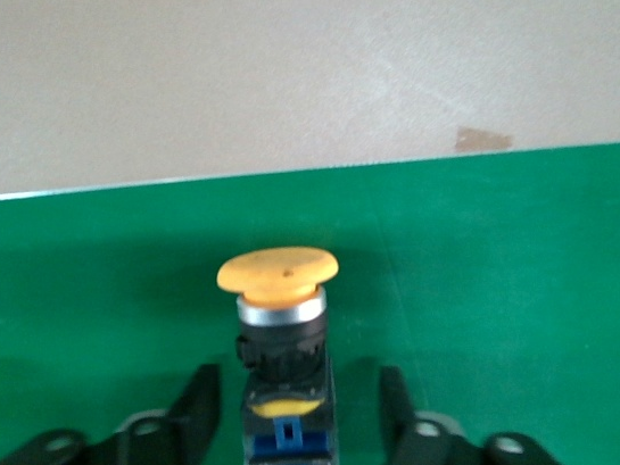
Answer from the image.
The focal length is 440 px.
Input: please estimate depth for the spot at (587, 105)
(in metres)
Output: 0.217 metres
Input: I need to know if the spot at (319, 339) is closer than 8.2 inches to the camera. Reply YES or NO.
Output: YES
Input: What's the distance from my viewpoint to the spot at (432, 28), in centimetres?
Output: 21.6 centimetres
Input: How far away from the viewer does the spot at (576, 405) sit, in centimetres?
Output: 16.1 centimetres
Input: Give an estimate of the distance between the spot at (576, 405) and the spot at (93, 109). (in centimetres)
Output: 25.6 centimetres
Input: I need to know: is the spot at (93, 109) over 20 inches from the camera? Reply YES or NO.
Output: NO
